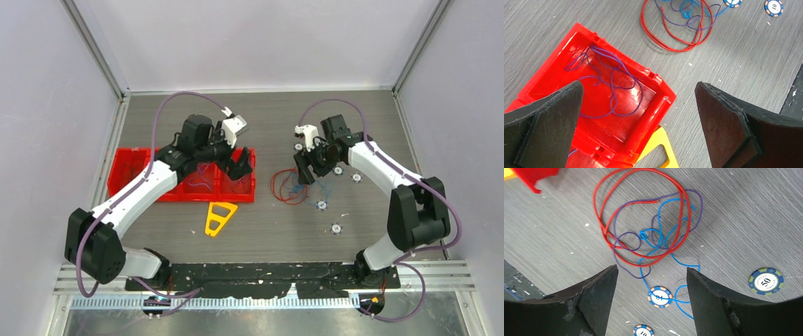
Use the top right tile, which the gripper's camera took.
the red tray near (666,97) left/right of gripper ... right
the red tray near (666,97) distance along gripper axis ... 0.06 meters
